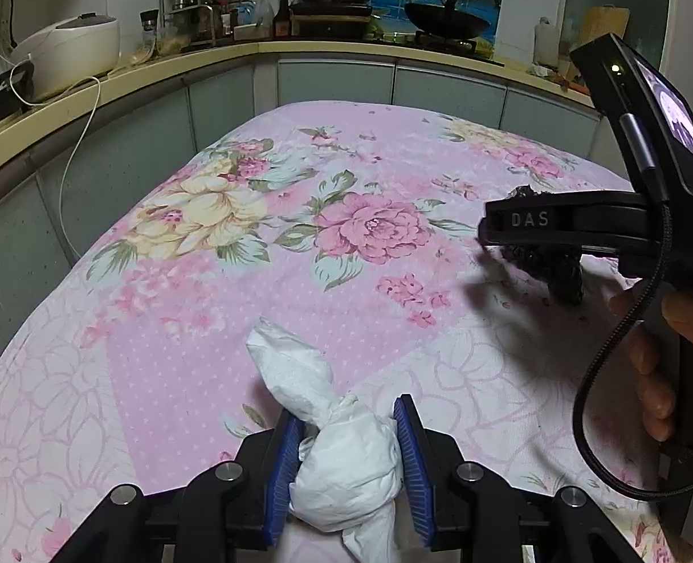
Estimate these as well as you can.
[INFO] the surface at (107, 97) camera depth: 36.2 cm
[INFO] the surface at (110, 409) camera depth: 11.4 cm
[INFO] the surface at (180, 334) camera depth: 14.9 cm
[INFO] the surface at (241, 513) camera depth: 5.8 cm
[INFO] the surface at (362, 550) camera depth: 8.0 cm
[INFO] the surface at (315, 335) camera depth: 15.4 cm
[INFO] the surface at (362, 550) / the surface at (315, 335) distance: 9.4 cm
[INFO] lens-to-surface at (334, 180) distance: 26.9 cm
